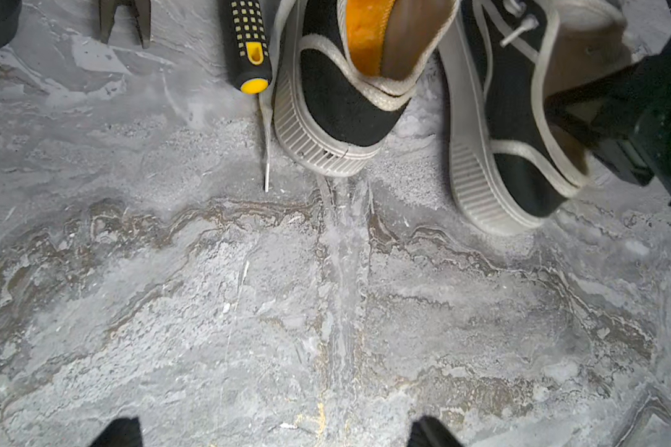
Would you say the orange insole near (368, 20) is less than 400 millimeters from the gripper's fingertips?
Yes.
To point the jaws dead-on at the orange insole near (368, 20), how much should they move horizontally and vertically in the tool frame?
Right: 64 millimeters; up: 67 millimeters.
